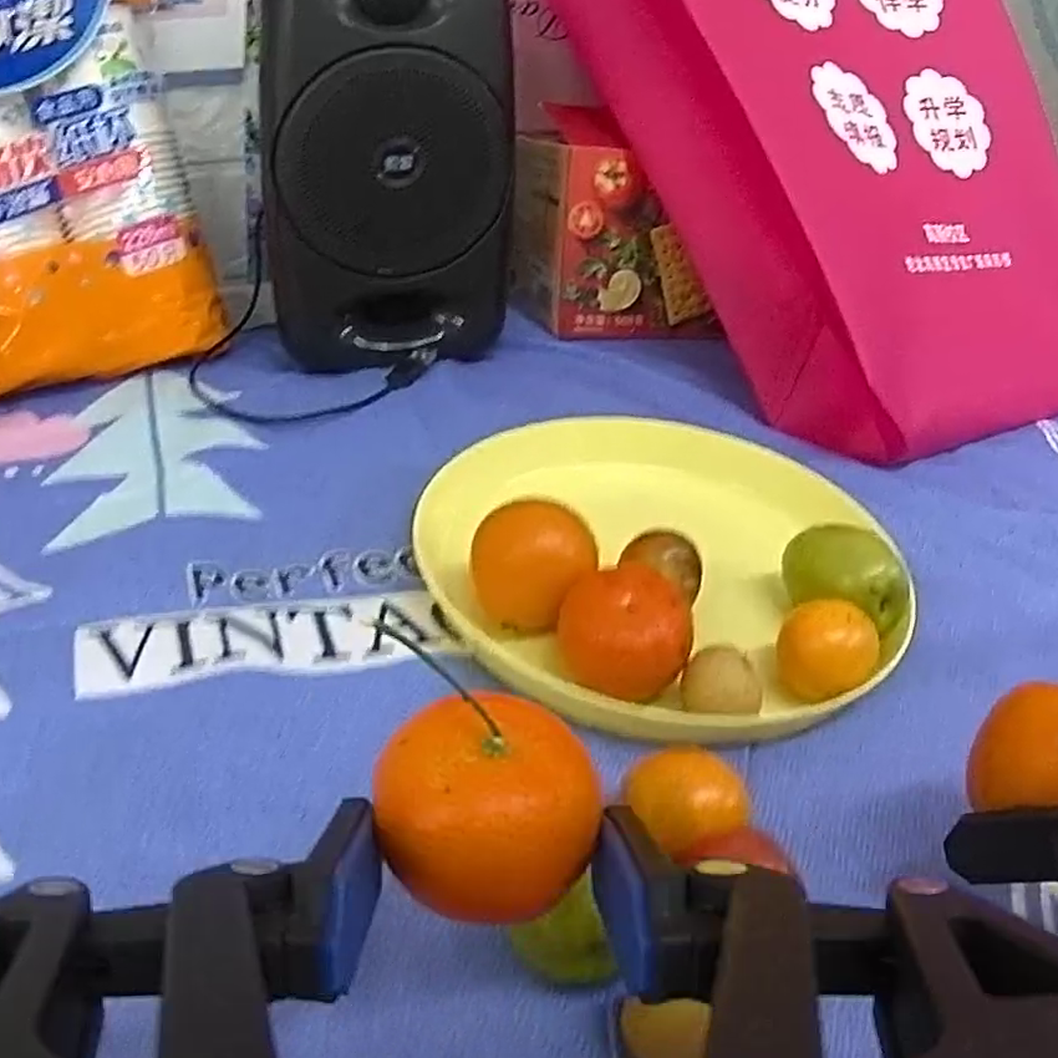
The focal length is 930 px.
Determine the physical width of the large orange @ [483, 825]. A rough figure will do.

35 mm

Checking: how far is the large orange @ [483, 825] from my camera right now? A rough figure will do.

135 mm

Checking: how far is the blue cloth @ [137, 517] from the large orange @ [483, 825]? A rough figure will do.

259 mm

